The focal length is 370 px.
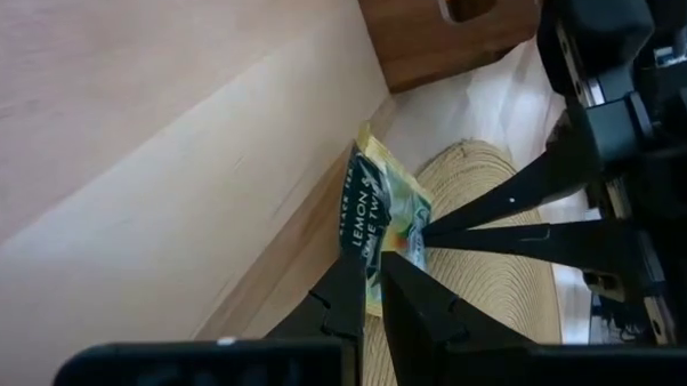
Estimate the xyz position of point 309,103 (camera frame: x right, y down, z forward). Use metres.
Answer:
(-0.012, -0.030, 0.127)

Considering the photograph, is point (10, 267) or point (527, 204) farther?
point (527, 204)

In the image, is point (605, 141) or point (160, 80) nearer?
point (160, 80)

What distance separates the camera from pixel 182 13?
94 mm

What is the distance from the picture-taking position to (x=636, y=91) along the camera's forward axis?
0.449 ft

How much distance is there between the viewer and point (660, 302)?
12.7 centimetres

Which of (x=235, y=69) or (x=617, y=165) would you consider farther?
(x=617, y=165)

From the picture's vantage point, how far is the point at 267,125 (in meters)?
0.112

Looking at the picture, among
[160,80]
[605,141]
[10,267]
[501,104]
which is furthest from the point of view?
[501,104]

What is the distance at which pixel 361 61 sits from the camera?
0.152 m

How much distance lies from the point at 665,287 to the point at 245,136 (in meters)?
0.149

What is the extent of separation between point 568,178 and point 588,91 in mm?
34

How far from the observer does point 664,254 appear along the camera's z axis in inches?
4.98

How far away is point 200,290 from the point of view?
9.1 centimetres

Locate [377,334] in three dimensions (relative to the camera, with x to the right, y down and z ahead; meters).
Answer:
(0.013, 0.054, 0.141)

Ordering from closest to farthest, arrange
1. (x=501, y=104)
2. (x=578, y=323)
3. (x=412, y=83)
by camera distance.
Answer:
(x=412, y=83)
(x=501, y=104)
(x=578, y=323)

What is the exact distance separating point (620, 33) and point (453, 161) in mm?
95

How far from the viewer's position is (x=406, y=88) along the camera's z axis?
0.168 m

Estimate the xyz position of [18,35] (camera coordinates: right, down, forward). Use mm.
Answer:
(-61, -29, 69)

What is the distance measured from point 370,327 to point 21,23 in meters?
0.128

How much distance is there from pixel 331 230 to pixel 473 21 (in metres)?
0.093

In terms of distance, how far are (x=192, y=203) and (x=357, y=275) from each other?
0.044 meters

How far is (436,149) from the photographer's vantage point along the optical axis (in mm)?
198
